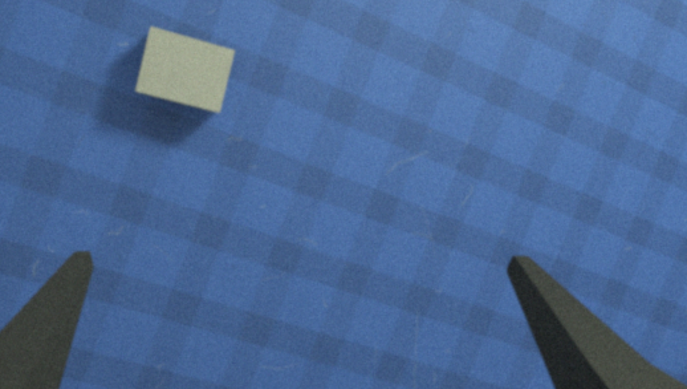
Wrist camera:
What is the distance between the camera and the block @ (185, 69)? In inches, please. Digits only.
6.6
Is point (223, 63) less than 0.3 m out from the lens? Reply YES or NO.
YES
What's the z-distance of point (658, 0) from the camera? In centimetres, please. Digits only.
25.0
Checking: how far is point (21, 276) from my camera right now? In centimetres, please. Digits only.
17.1
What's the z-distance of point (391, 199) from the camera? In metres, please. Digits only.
0.219
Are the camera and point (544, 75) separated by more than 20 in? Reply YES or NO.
NO
